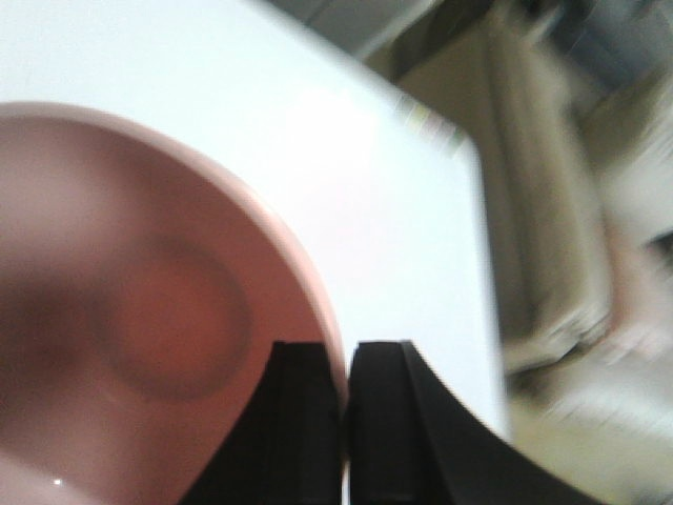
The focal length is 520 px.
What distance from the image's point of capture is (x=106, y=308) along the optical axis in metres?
0.163

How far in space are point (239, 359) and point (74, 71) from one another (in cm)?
39.0

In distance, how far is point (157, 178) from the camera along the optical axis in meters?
0.138

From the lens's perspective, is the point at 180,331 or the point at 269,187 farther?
the point at 269,187

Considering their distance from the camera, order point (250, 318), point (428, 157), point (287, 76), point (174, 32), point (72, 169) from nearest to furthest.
1. point (72, 169)
2. point (250, 318)
3. point (174, 32)
4. point (287, 76)
5. point (428, 157)

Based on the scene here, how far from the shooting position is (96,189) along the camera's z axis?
14.0 centimetres

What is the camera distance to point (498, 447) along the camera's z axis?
0.244 ft

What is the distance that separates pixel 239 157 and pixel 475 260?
38.5 cm

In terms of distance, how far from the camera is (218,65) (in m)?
0.553

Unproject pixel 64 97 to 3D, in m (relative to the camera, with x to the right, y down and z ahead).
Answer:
(-0.222, -0.118, 0.433)

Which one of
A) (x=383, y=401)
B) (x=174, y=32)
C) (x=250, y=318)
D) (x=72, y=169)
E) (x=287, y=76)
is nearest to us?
(x=383, y=401)

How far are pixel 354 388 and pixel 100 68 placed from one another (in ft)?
1.513

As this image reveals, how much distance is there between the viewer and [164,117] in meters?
0.488

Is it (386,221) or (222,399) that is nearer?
(222,399)

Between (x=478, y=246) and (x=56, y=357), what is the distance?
672mm

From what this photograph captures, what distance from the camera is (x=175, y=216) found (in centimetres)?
14.8

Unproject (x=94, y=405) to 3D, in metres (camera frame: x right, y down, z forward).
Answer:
(-0.074, 0.051, 0.162)

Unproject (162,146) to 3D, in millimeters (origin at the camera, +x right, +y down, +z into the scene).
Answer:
(-44, -24, 133)

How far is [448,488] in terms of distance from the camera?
0.065 metres

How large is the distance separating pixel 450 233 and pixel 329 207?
0.218 m

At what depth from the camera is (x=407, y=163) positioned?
0.719m

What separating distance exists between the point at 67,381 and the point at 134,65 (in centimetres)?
40.0

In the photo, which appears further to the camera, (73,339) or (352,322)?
(352,322)
